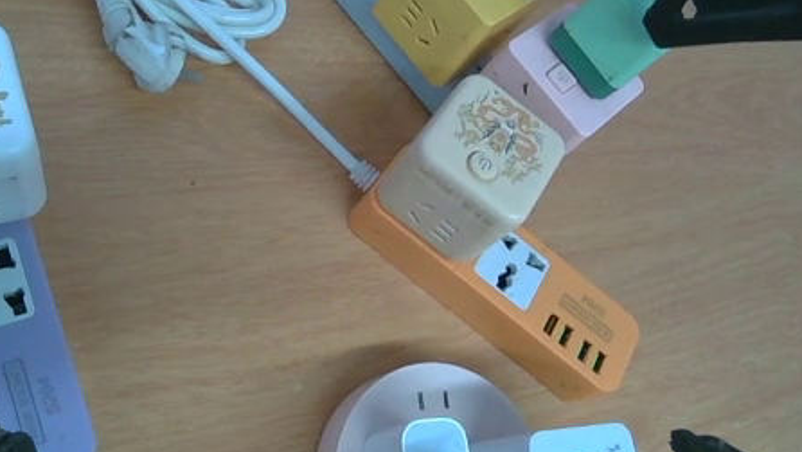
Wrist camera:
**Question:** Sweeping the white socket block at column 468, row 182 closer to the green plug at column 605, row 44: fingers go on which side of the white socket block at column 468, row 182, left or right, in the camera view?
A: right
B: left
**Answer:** B

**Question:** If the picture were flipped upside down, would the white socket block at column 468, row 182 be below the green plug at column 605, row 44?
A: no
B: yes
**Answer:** A

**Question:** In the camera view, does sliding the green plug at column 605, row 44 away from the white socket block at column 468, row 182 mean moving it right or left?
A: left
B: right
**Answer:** B

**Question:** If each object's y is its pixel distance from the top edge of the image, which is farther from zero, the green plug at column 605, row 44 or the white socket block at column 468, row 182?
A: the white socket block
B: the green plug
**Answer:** A

